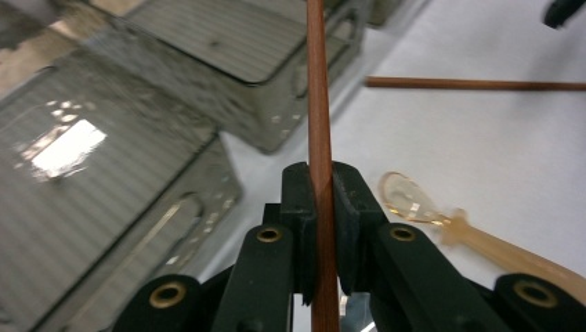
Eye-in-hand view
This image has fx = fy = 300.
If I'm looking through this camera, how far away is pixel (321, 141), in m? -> About 0.101 m from the camera.
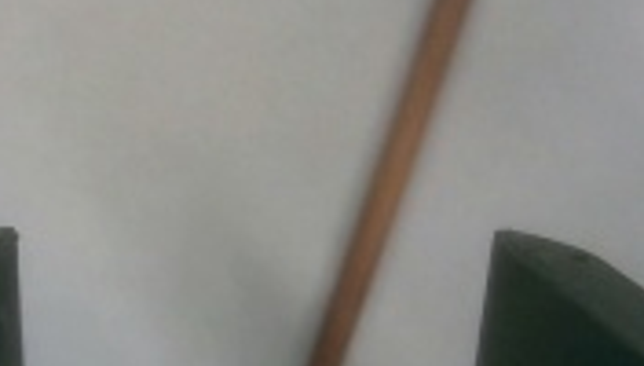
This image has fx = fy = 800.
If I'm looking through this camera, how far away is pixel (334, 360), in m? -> About 0.155 m from the camera.
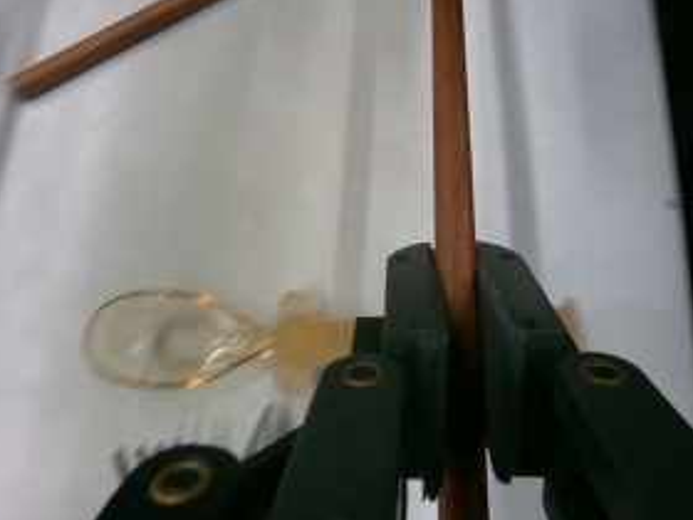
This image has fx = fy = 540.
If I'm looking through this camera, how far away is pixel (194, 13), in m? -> About 0.201 m from the camera.
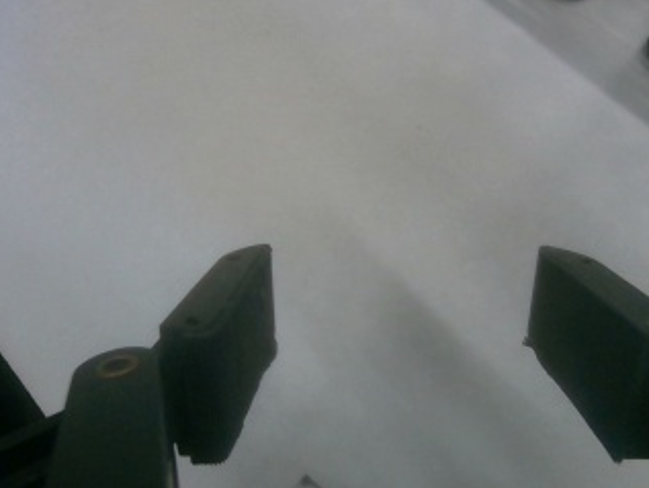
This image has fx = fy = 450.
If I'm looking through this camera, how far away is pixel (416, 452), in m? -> About 0.131 m from the camera.
